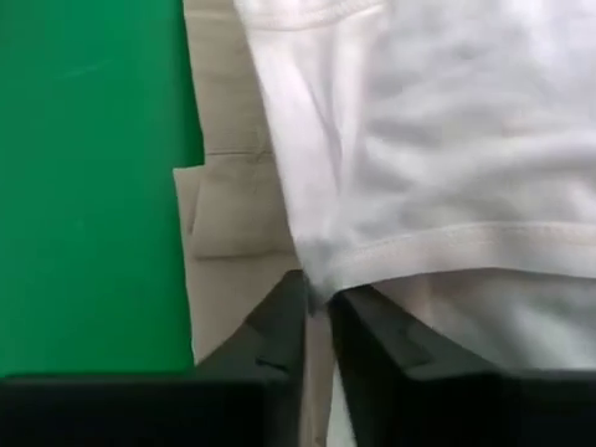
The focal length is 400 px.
Distance of the spot at (x=291, y=143) from the lens?
=> 4.8in.
Distance of the spot at (x=149, y=246) from the lens?
=> 6.3in.
Distance of the spot at (x=491, y=104) from the lens?
=> 5.0in.
Distance of the spot at (x=441, y=124) from the lens?
=> 4.9in.
